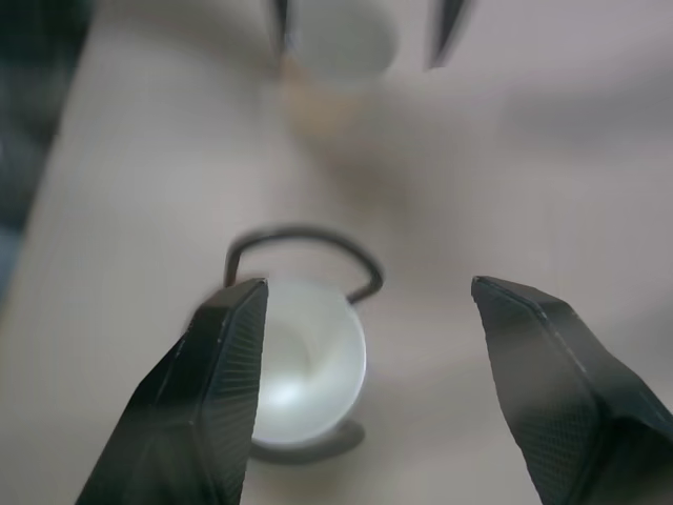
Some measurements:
> does the camera sit more than 0.5 m from the cup at [311, 363]
A: No B: Yes
A: No
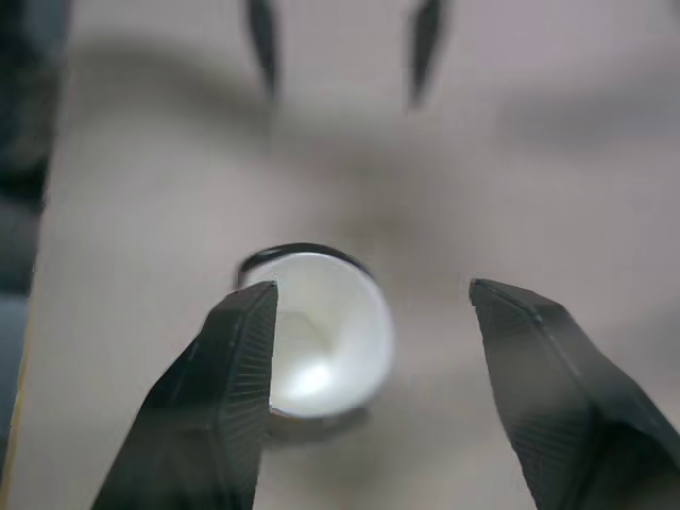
> does the camera sit more than 0.06 m from the spot at pixel [503, 308]
A: Yes B: No
A: Yes
